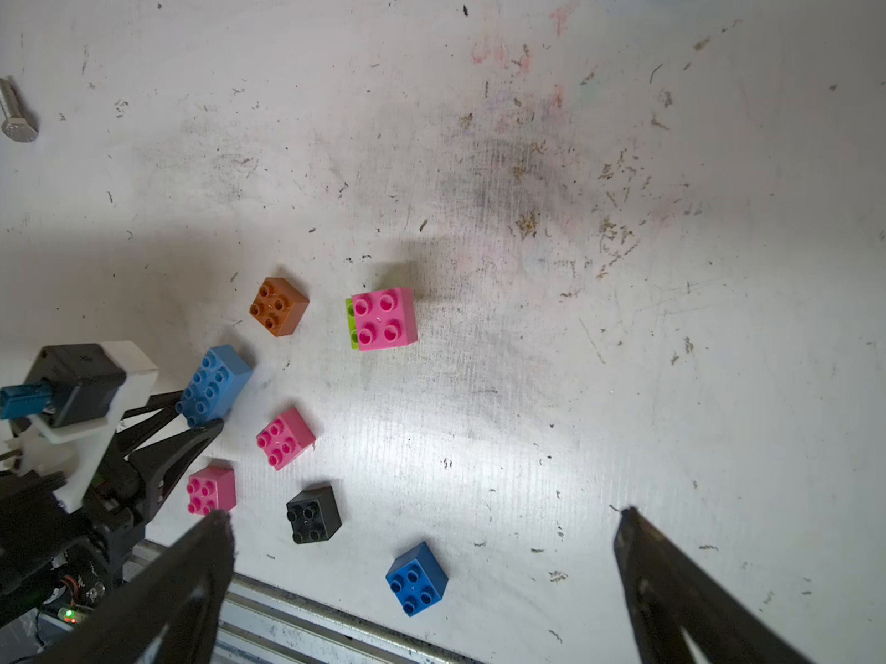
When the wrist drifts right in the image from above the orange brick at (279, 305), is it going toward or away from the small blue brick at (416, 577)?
toward

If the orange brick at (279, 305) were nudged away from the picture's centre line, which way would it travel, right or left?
left

